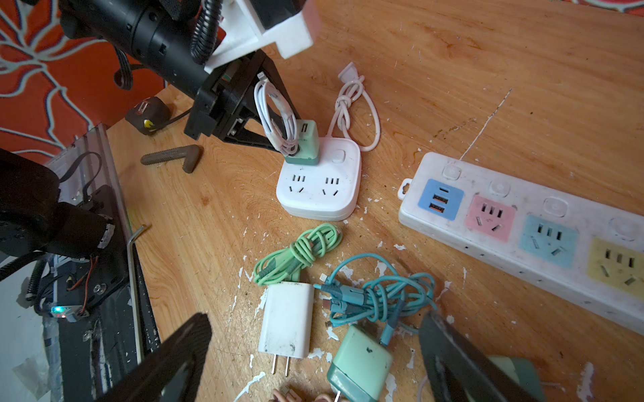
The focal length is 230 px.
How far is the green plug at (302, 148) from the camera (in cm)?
26.1
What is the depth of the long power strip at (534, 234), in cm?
19.6
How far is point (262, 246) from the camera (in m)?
0.28
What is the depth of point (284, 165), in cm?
29.2
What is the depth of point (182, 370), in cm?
7.8
